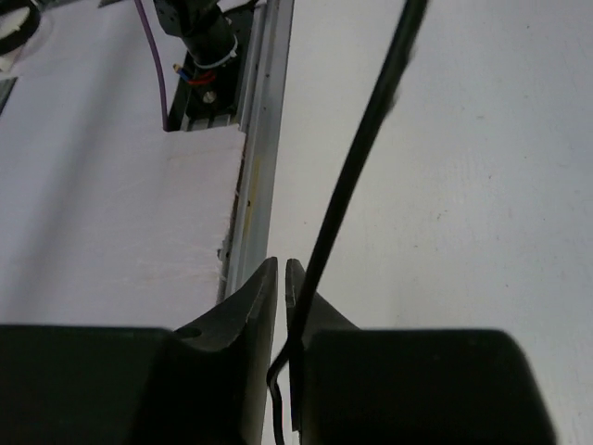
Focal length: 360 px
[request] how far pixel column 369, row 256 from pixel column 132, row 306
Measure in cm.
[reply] Roughly 23.9 cm.
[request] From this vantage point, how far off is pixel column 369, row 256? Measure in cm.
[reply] About 31.1 cm.
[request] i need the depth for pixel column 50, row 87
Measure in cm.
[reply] About 63.5 cm from the camera.
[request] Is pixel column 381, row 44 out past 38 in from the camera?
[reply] No
